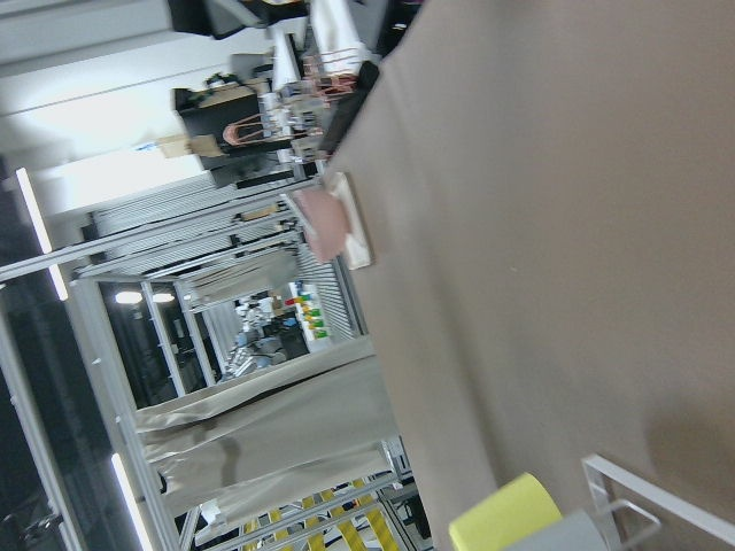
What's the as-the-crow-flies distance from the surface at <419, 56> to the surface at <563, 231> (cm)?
29.3 centimeters.
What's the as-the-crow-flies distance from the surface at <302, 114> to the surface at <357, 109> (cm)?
29.9 centimeters.
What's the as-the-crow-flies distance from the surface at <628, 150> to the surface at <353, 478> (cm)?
231.6 centimeters.
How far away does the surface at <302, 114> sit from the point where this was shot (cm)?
119.5 centimeters.
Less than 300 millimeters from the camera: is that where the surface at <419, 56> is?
No.
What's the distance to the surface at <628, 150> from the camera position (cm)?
34.1 centimeters.
